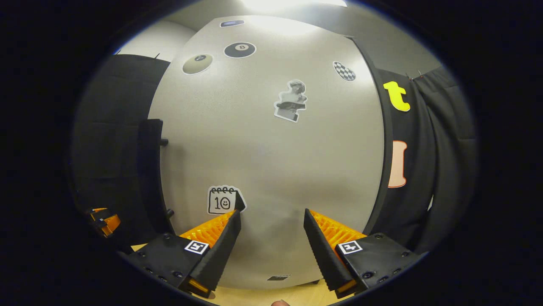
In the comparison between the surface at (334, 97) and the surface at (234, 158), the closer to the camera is the surface at (234, 158).
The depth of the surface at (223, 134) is 13cm.
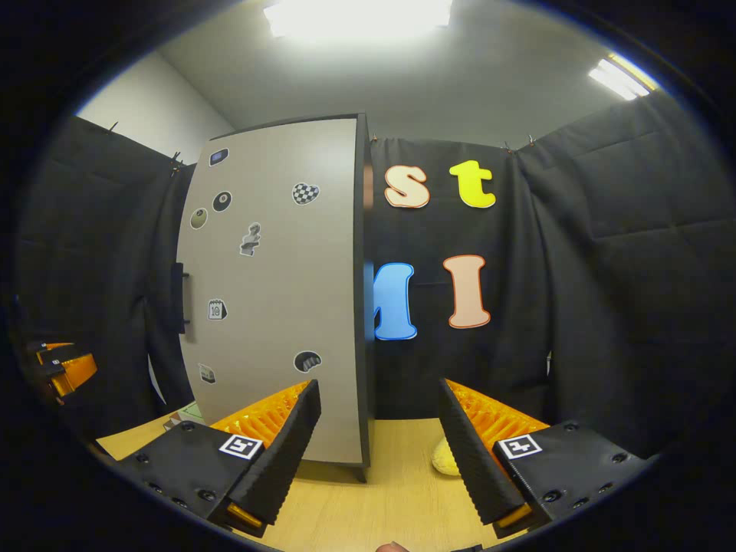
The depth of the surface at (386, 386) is 88cm.
